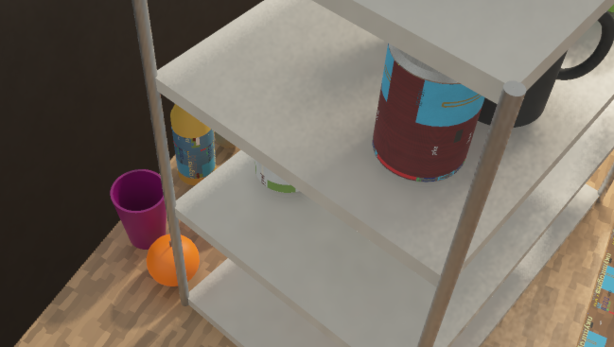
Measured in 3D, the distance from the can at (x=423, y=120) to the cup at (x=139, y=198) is 54 centimeters.
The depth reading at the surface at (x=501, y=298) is 94 centimeters.
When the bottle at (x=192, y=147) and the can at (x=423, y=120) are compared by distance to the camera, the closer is the can.
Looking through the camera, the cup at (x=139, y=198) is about 97 centimeters away.
